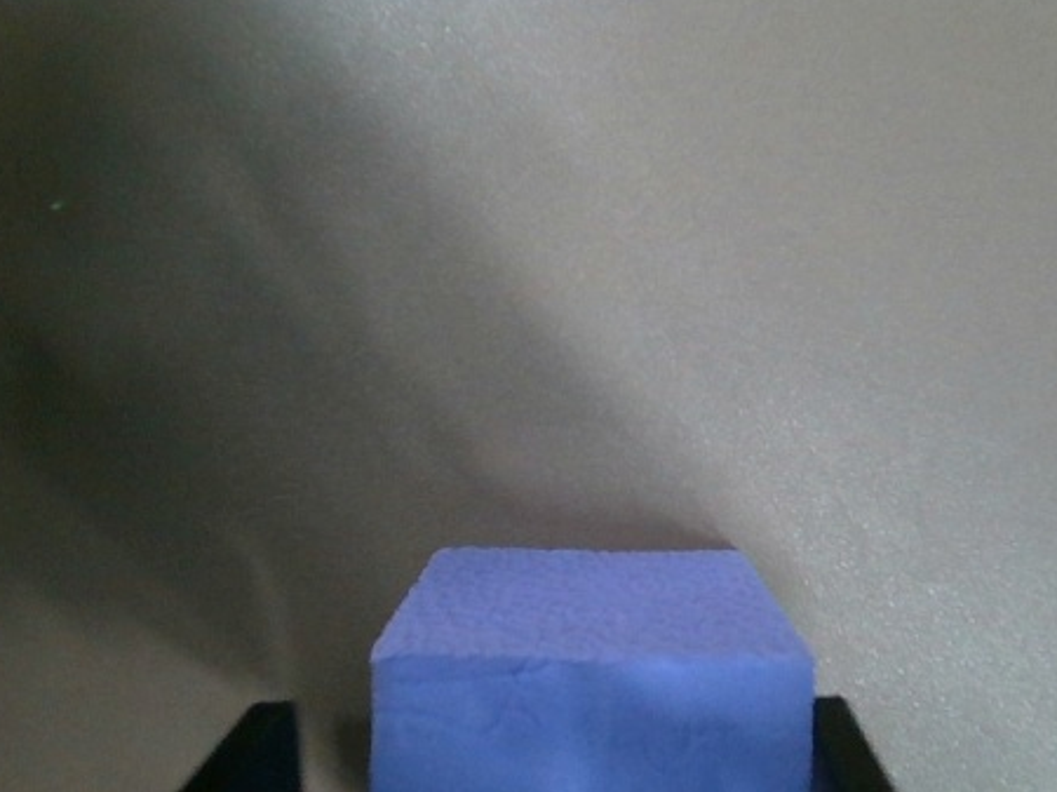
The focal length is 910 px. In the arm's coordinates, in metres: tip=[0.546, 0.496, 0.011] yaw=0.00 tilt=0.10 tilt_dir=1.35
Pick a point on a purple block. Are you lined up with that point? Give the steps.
Purple block: at (588, 760)
Where the gripper would land: (551, 715)
Gap right in the image ≈ 0.007 m
Gap up in the image ≈ 0.011 m, ignoring height (the point only appears below the landing spot because of the viewpoint)
Image right, in the arm's axes = (cos(yaw), sin(yaw)) = (cos(0.00), sin(0.00)) = (1.000, 0.000)
Image up, in the arm's axes = (-sin(yaw), cos(yaw)) = (0.000, 1.000)
Move = gap right × image right + gap up × image up = 0.007 × (1.000, 0.000) + 0.011 × (0.000, 1.000) = (0.007, 0.011) m
New position = tip + move = (0.546, 0.496) + (0.007, 0.011) = (0.553, 0.507) m
Length of the move = √(0.007² + 0.011²) = 0.013 m
Lined up (within 0.02 m)? 0.013 < 0.02, so yes
